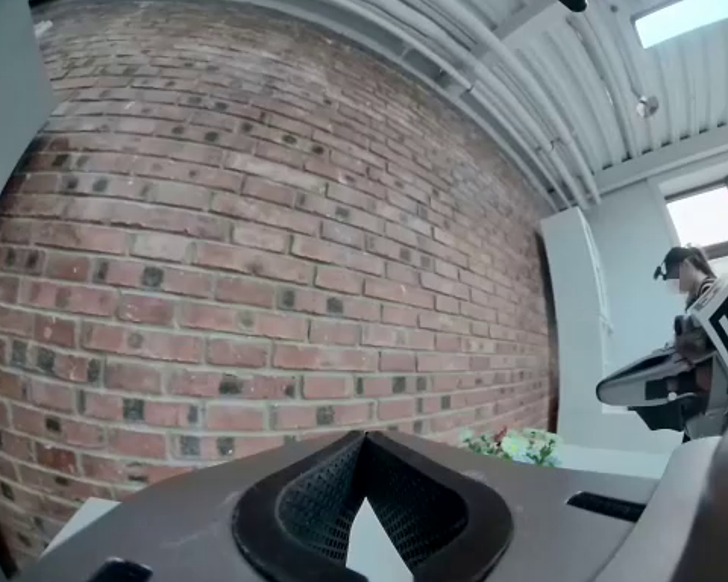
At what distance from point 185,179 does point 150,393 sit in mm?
419

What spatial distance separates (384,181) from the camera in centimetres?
66.5

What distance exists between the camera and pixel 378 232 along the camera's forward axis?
604 mm

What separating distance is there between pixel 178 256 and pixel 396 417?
58.5 cm

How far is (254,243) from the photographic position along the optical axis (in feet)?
1.426

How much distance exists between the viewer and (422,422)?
0.540 meters

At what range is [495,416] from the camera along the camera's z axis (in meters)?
0.709

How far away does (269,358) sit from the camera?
400mm

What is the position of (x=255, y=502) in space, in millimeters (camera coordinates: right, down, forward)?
(-28, 54, 41)

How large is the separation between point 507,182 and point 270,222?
1.416m

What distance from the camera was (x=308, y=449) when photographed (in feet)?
0.247

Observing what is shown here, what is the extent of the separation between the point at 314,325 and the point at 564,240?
1444 mm

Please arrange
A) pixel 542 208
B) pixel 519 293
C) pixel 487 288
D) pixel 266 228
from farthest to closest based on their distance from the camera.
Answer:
pixel 542 208 → pixel 519 293 → pixel 487 288 → pixel 266 228

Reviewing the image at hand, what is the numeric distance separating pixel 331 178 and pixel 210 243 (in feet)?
1.107

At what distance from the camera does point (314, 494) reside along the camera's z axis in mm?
57

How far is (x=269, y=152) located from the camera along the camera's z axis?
498 millimetres

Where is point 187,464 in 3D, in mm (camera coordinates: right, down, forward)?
(-310, 294, 269)

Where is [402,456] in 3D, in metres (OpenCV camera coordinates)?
(0.014, 0.058, 0.068)

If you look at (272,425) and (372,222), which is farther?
(372,222)

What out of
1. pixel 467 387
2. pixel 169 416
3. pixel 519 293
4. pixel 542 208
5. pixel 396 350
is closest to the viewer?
pixel 169 416

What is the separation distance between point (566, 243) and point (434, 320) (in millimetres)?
1107

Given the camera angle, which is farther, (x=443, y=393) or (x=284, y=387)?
(x=443, y=393)

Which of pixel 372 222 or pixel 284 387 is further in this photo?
pixel 372 222
